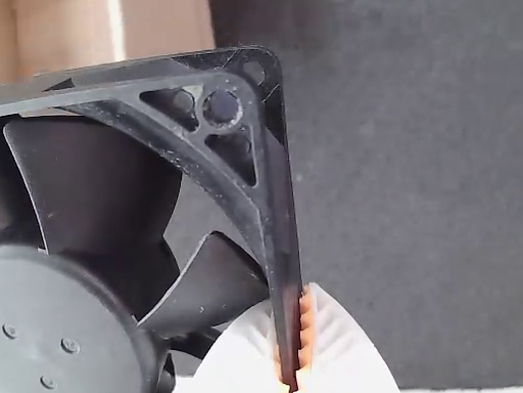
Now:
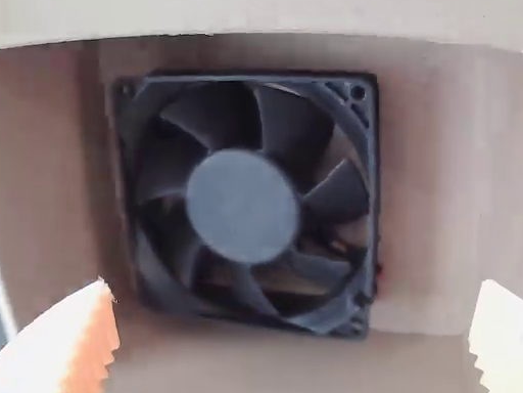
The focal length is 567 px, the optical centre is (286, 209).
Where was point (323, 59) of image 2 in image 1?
out of view
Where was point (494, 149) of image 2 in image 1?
out of view
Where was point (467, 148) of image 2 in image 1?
out of view
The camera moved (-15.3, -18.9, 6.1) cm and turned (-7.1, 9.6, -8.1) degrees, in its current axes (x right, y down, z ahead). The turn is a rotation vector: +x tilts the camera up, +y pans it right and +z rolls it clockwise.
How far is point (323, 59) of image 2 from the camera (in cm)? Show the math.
Same point in image 1: out of view, so can't triangulate
Estimated depth: about 20.4 cm
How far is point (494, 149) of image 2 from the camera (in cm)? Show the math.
Same point in image 1: out of view, so can't triangulate
Estimated depth: about 19.8 cm
